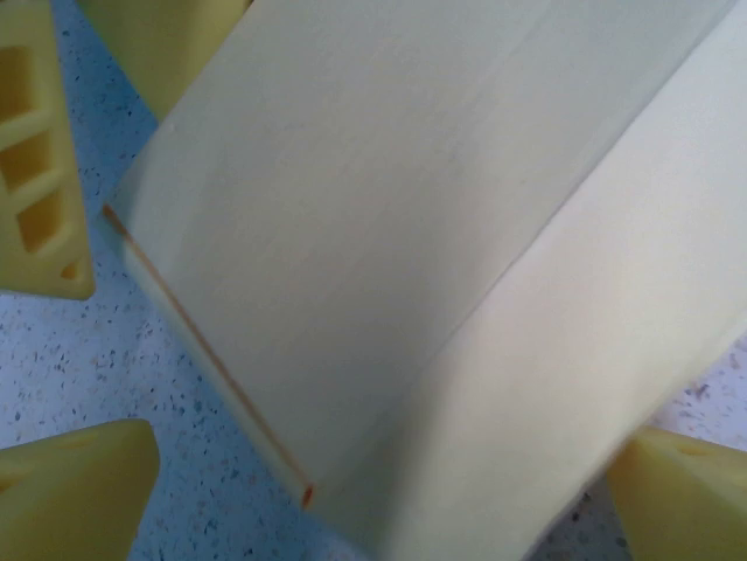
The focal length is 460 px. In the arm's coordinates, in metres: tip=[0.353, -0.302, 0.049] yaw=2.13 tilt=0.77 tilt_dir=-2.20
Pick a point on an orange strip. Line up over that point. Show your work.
Orange strip: pixel (167, 291)
Spot straight below the gripper: (379, 447)
Gap right in the image ~ -0.051 m
Gap up in the image ~ 0.034 m
Image right, in the arm's axes = (cos(yaw), sin(yaw)) = (cos(2.13), sin(2.13)) = (-0.531, 0.848)
Image up, in the arm's axes = (-sin(yaw), cos(yaw)) = (-0.848, -0.531)
Move = gap right * image right + gap up * image up = -0.051 * (-0.531, 0.848) + 0.034 * (-0.848, -0.531) = (-0.002, -0.061) m
Target = tip + move = (0.353, -0.302) + (-0.002, -0.061) = (0.351, -0.363) m
Distance to move = sqrt((-0.002)**2 + (-0.061)**2) = 0.061 m
Lined up before the move (within 0.02 m)? 0.061 >= 0.02, so no
